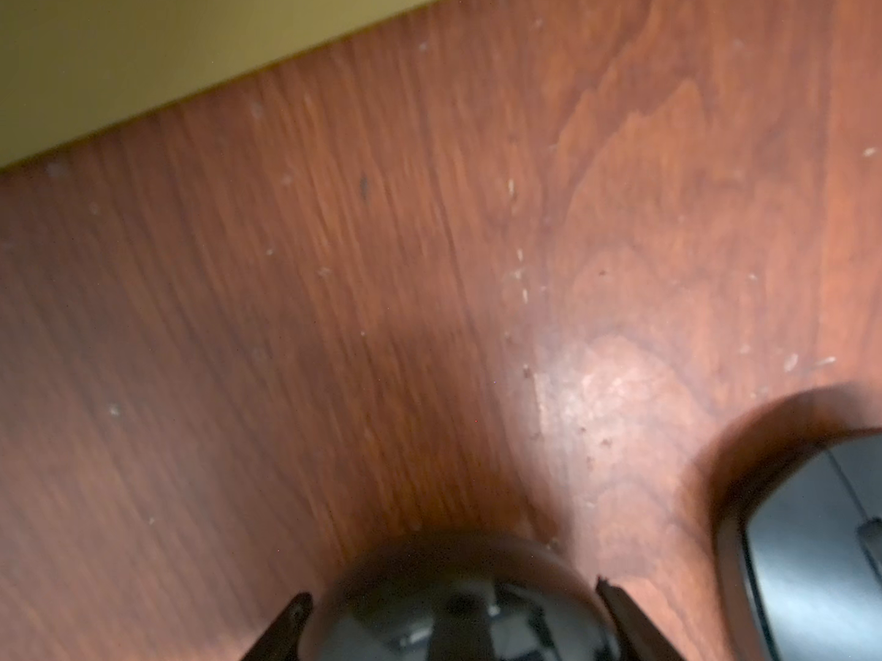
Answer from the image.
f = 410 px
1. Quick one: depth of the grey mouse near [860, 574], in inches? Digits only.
3.5
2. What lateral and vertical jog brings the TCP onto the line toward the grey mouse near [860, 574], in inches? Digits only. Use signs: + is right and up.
(3.4, 0.4)
